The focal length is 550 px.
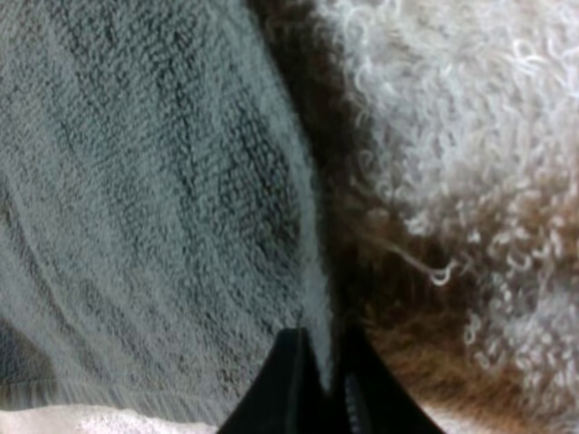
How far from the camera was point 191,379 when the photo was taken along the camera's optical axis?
18.4 centimetres

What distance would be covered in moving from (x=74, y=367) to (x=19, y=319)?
0.036 metres

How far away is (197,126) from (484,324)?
0.236 feet

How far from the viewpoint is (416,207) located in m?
0.099

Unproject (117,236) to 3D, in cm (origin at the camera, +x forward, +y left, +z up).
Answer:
(16.5, 5.3, -0.3)

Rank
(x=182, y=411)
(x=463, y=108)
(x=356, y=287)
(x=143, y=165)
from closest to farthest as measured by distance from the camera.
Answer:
(x=463, y=108) < (x=356, y=287) < (x=143, y=165) < (x=182, y=411)

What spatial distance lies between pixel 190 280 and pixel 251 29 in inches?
2.85

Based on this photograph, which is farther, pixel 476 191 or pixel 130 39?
pixel 130 39

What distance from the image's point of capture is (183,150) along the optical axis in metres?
0.127

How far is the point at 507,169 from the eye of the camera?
85 mm

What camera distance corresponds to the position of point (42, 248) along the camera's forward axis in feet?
0.669

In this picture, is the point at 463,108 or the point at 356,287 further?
the point at 356,287

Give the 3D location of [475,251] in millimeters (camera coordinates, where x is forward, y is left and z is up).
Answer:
(97, -32, -5)

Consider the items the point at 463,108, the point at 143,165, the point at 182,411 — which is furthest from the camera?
the point at 182,411

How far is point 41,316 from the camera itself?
0.238 metres

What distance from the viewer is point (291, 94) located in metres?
0.104

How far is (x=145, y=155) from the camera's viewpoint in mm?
137

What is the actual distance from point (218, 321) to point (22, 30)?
95 millimetres

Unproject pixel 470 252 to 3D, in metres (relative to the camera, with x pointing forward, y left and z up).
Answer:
(0.098, -0.031, -0.005)

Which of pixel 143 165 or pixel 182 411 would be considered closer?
pixel 143 165

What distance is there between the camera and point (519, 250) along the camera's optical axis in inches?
3.63

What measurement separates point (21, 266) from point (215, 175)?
0.462ft

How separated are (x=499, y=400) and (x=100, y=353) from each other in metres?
0.162
